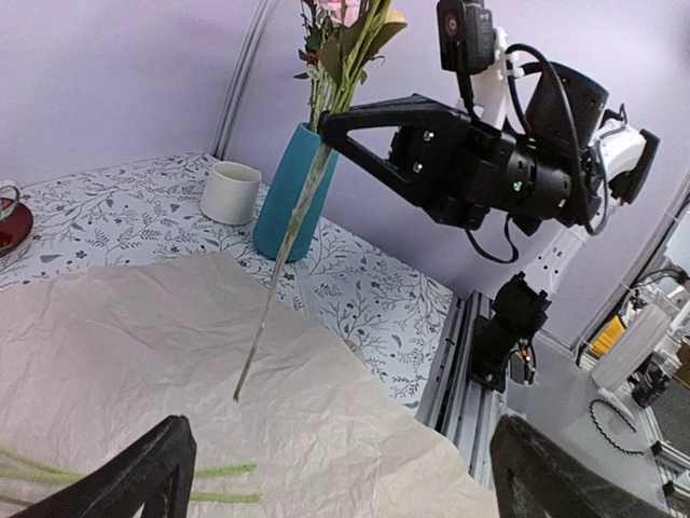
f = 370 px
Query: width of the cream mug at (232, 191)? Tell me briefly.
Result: The real-world width of the cream mug at (232, 191) is close to 9.7 centimetres.
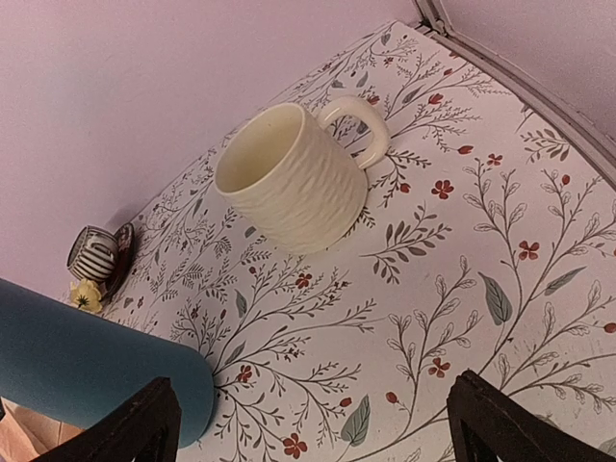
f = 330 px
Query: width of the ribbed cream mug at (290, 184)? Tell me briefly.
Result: The real-world width of the ribbed cream mug at (290, 184) is close to 12.4 centimetres.
